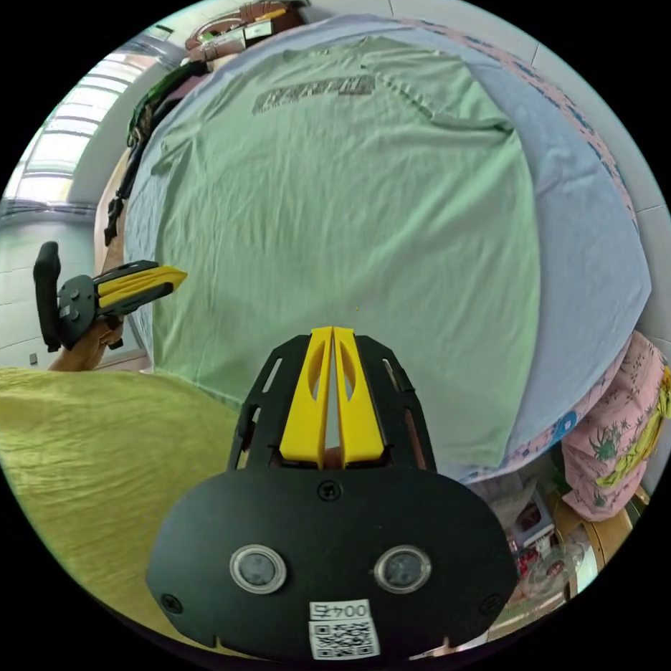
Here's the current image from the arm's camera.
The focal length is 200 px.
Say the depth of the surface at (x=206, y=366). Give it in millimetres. It's roughly 276 millimetres from the lens.
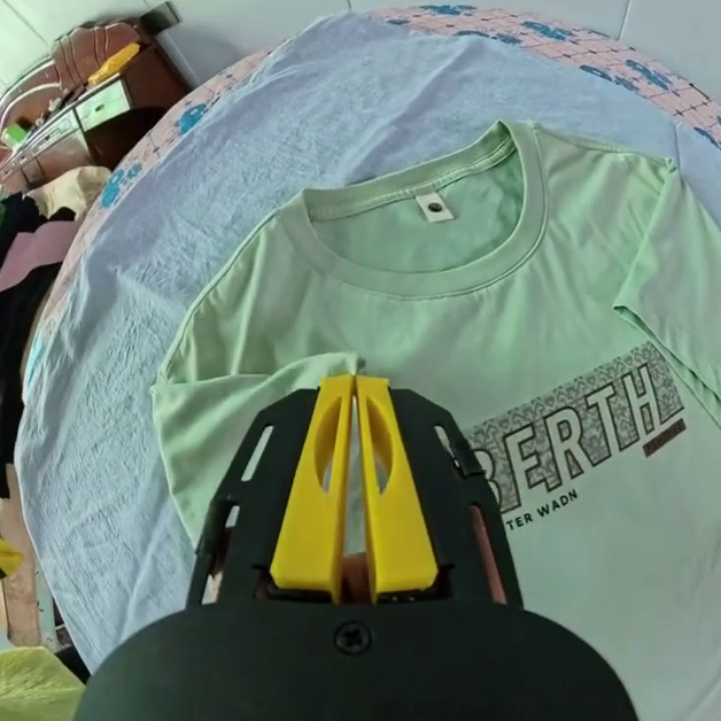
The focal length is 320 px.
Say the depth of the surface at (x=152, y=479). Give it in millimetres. It's roughly 220 millimetres from the lens.
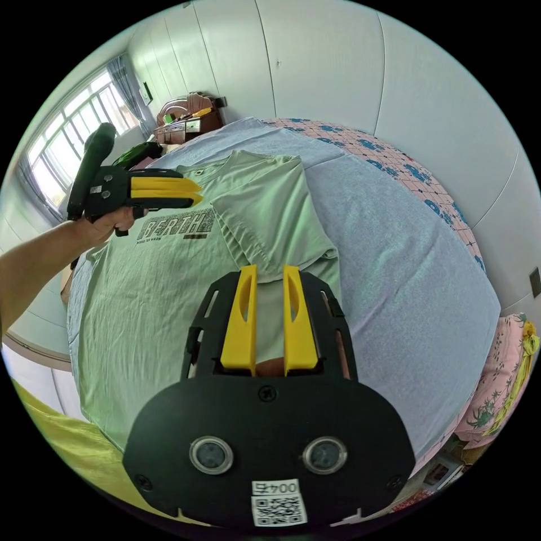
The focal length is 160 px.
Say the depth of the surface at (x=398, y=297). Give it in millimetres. It's roughly 169 millimetres from the lens.
